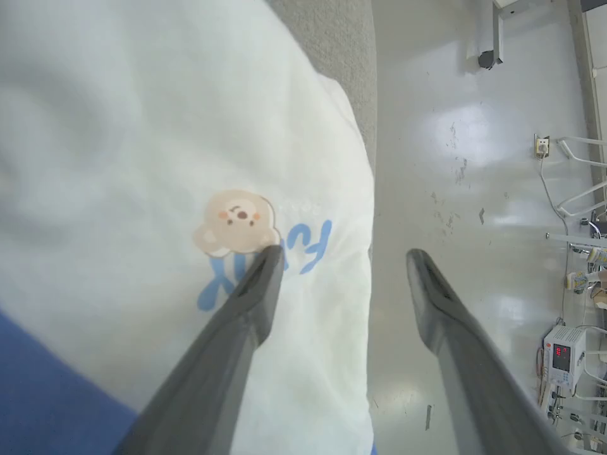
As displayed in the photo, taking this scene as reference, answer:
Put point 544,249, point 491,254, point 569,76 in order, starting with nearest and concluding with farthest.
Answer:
1. point 491,254
2. point 544,249
3. point 569,76

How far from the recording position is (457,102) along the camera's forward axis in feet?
3.000

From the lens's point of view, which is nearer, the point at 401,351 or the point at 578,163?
the point at 401,351

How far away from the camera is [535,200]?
1.364m

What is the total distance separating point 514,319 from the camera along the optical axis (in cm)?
123.8

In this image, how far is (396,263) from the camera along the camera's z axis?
0.743 meters

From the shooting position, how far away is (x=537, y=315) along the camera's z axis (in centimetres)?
143.4

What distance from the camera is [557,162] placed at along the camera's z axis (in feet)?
5.218

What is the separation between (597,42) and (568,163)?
1.163 meters

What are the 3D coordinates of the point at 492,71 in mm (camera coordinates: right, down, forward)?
(698, -579, 1077)

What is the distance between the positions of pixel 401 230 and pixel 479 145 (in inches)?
20.72

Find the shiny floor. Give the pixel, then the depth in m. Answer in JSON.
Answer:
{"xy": [434, 157], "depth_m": 0.840}

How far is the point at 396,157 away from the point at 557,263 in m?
1.529

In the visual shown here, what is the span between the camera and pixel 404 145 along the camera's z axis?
0.761 meters

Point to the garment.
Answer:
[117,126]

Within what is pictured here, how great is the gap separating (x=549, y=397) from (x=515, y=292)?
931 mm

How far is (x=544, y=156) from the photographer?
1.437 meters

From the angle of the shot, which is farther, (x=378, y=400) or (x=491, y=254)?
(x=491, y=254)

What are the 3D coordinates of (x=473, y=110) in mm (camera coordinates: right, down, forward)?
(566, -390, 982)
